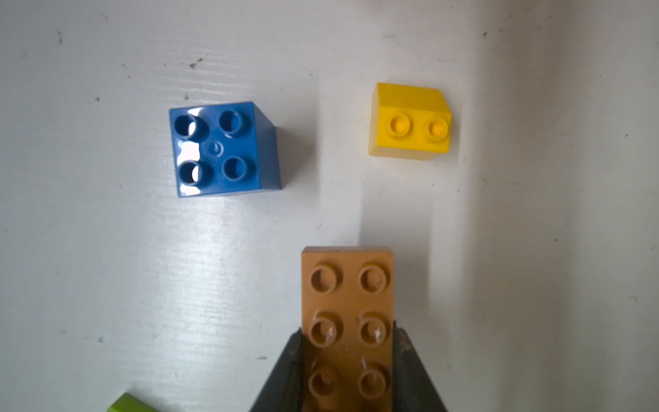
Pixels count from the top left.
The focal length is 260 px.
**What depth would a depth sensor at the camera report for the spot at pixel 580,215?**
14.1 centimetres

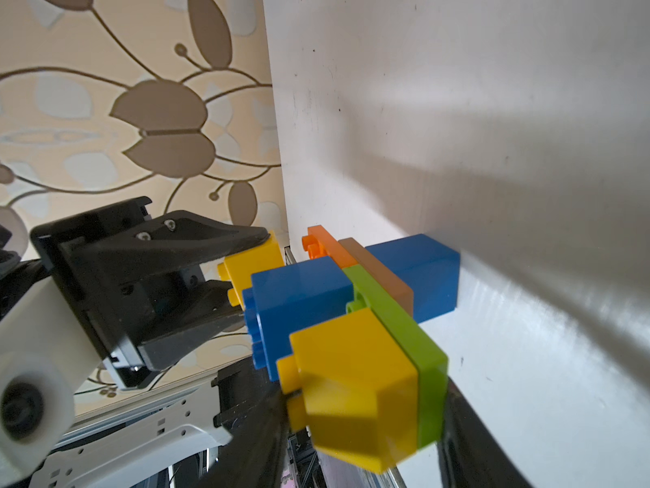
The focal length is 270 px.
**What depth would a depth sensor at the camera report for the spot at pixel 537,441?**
10.4 centimetres

